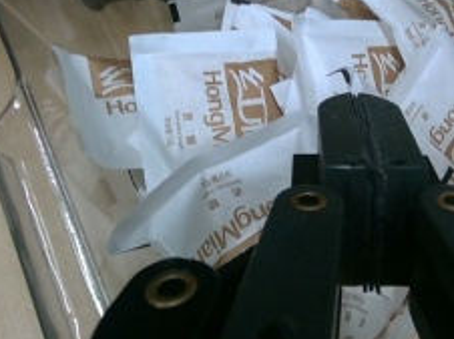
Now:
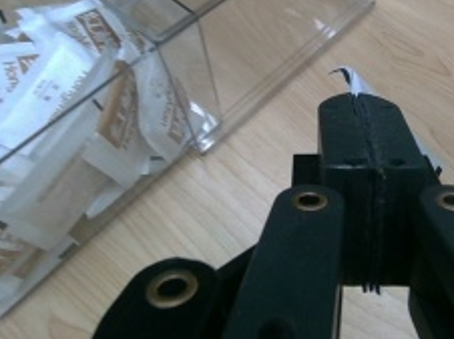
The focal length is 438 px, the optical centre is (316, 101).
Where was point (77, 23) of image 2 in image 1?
[437, 5]
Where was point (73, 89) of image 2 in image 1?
[446, 123]
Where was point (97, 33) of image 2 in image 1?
out of view
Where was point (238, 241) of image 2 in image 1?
out of view
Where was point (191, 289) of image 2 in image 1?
on the gripper
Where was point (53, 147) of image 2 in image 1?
out of view
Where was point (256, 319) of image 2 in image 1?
on the gripper
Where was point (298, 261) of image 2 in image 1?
on the gripper
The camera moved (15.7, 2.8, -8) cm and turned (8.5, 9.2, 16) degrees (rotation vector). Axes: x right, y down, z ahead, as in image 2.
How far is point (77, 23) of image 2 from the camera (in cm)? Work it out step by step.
Match in image 1: (437, 5)
Lens distortion: small
Corrected for the turn = (437, 5) rotated by (-8.5, -9.2, -16) degrees = (342, 54)
Shift in x = 342 - 77 = 265 px
Pixels from centre = 342 - 316 = 26 px
Depth = (focal length * move right - pixels from centre * move ahead) / shift = (438 * 15.7 - 26 * (-8)) / 265 = (6876.6 - (-208)) / 265 = 7084.6 / 265 = 26.7 cm
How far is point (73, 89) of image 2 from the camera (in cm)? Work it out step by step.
Match in image 1: (446, 123)
Lens distortion: small
Corrected for the turn = (446, 123) rotated by (-8.5, -9.2, -16) degrees = (384, 160)
Shift in x = 384 - 73 = 311 px
Pixels from centre = 384 - 316 = 68 px
Depth = (focal length * move right - pixels from centre * move ahead) / shift = (438 * 15.7 - 68 * (-8)) / 311 = (6876.6 - (-544)) / 311 = 7420.6 / 311 = 23.9 cm
